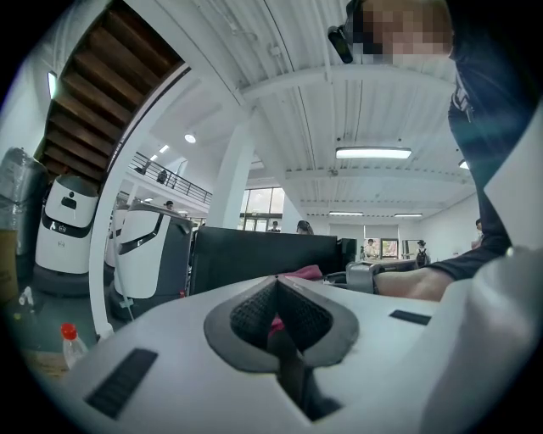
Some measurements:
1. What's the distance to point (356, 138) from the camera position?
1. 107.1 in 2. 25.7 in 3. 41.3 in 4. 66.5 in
4
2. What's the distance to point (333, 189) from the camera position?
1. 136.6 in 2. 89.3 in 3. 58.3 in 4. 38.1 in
1
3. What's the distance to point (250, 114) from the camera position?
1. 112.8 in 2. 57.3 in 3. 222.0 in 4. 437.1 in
2
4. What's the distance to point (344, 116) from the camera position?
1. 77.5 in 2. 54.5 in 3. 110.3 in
2
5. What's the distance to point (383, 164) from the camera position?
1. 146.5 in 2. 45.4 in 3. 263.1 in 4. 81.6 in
4
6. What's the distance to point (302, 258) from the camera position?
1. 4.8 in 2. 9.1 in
2
